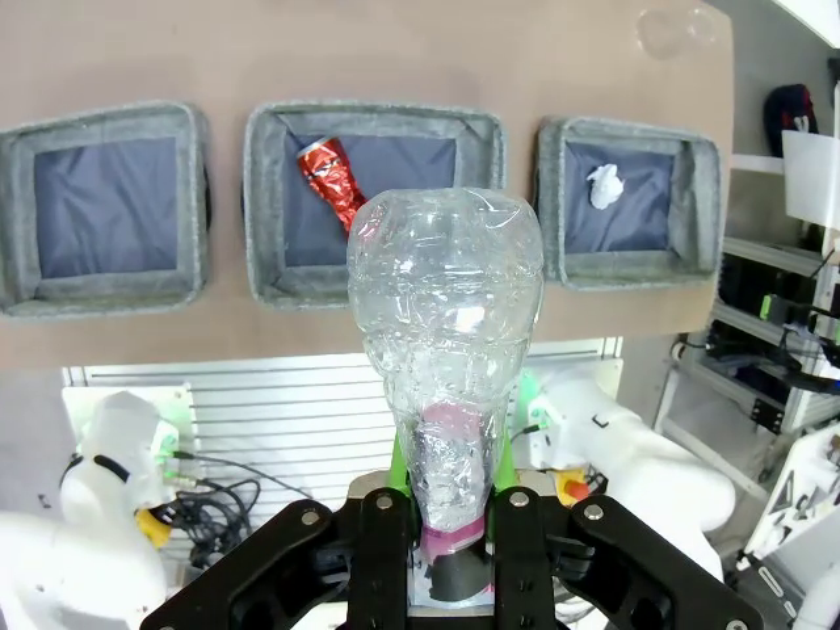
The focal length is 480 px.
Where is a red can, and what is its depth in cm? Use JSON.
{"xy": [324, 164], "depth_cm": 49.2}
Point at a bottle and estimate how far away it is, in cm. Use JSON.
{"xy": [444, 263], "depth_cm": 10.6}
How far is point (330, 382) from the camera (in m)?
0.784
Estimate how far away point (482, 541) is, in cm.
10.9
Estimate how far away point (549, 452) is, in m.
0.881
